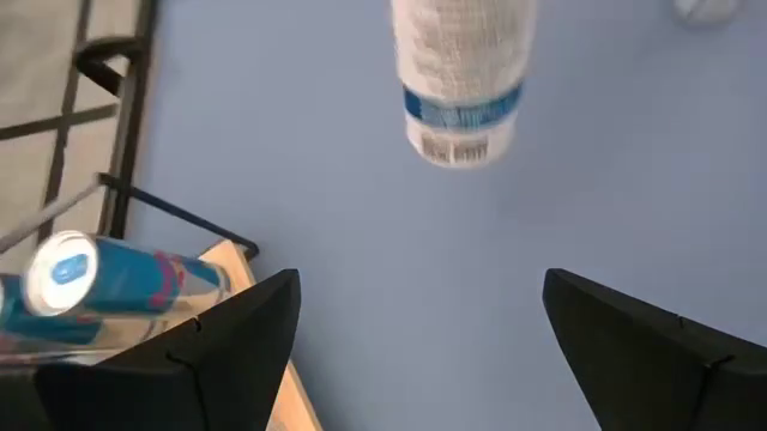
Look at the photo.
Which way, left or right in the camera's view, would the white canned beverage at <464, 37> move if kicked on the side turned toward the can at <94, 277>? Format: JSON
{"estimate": "right"}
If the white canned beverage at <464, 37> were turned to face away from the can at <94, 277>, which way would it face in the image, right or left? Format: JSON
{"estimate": "right"}
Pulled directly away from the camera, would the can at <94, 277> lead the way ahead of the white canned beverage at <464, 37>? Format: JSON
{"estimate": "yes"}
